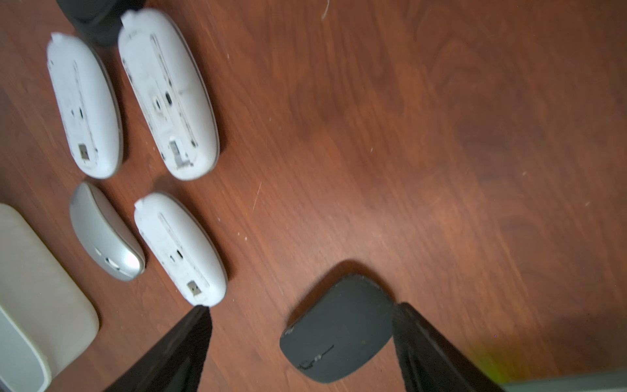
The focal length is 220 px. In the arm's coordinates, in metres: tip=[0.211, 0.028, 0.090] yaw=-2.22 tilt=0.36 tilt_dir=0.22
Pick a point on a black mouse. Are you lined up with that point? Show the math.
Black mouse: at (339, 329)
Spot straight below the gripper: (334, 235)
Gap right in the picture ≈ 0.008 m
Gap up in the picture ≈ -0.074 m
Picture right, in the arm's axes = (cos(yaw), sin(yaw)) = (cos(-2.22), sin(-2.22)) = (-0.605, -0.797)
Picture up, in the arm's axes = (-sin(yaw), cos(yaw)) = (0.797, -0.605)
Move = gap right · picture right + gap up · picture up = 0.008 · (-0.605, -0.797) + (-0.074) · (0.797, -0.605) = (-0.064, 0.038) m
Target = tip + move = (0.211, 0.028) + (-0.064, 0.038) = (0.147, 0.066) m
Distance to move = √((-0.064)² + 0.038²) = 0.074 m
Lined up (within 0.02 m)? 0.074 ≥ 0.02, so no
